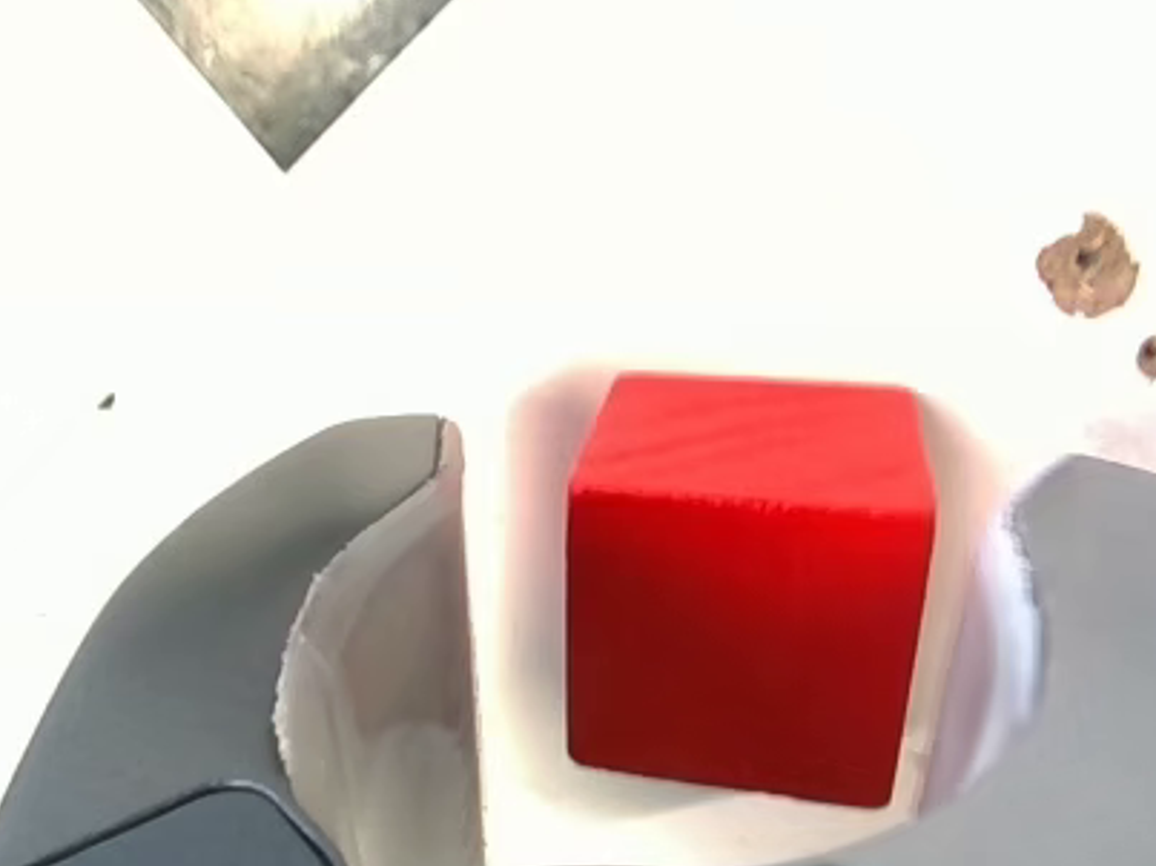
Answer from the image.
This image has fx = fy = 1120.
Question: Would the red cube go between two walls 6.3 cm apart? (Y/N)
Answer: Y

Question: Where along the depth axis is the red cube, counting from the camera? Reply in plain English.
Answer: 12.0 cm or so.

